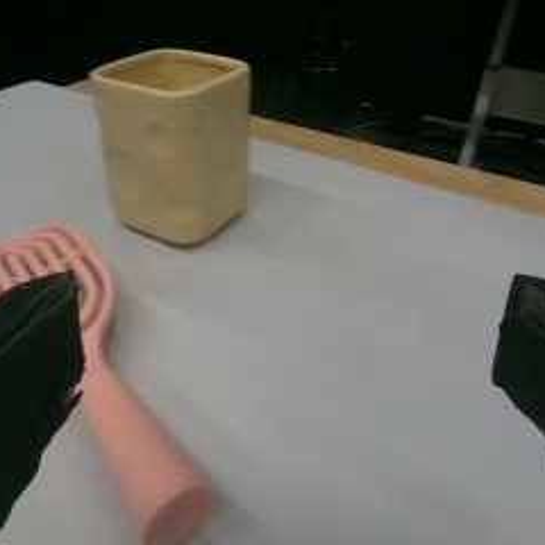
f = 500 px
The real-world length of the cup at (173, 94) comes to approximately 13.9 centimeters.
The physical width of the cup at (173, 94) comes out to 9.7 centimeters.
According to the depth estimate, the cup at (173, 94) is 27.8 centimeters from the camera.
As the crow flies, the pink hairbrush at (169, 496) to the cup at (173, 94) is 20.8 centimeters.
